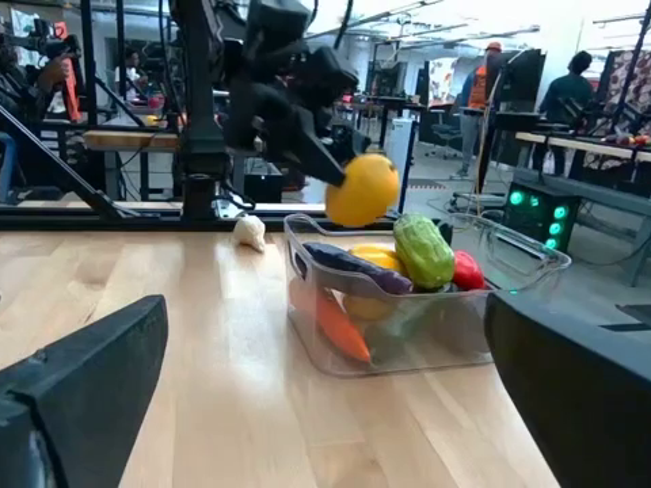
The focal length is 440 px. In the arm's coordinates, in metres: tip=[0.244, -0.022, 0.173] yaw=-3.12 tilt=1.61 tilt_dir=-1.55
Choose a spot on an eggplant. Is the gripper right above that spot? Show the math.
Eggplant: pixel (342, 259)
Where the gripper would land: below the image
Error right in the image: about 0.063 m
Error up in the image: about 0.309 m
Image right, in the arm's axes = (cos(yaw), sin(yaw)) = (cos(-3.12), sin(-3.12)) = (-1.000, -0.022)
Image up, in the arm's axes = (-sin(yaw), cos(yaw)) = (0.022, -1.000)
Move = error right * image right + error up * image up = 0.063 * (-1.000, -0.022) + 0.309 * (0.022, -1.000) = (-0.056, -0.310) m
Target = tip + move = (0.244, -0.022) + (-0.056, -0.310) = (0.188, -0.332) m
Length of the move = sqrt((-0.056)^2 + (-0.310)^2) = 0.315 m
Lined up (within 0.02 m)? 0.315 >= 0.02, so no
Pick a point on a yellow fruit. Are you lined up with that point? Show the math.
Yellow fruit: pixel (361, 201)
Where the gripper would land: below the image
Error right in the image: about 0.067 m
Error up in the image: about 0.284 m
Image right, in the arm's axes = (cos(yaw), sin(yaw)) = (cos(-3.12), sin(-3.12)) = (-1.000, -0.022)
Image up, in the arm's axes = (-sin(yaw), cos(yaw)) = (0.022, -1.000)
Move = error right * image right + error up * image up = 0.067 * (-1.000, -0.022) + 0.284 * (0.022, -1.000) = (-0.061, -0.285) m
Target = tip + move = (0.244, -0.022) + (-0.061, -0.285) = (0.183, -0.307) m
Length of the move = sqrt((-0.061)^2 + (-0.285)^2) = 0.291 m
Lined up (within 0.02 m)? 0.291 >= 0.02, so no
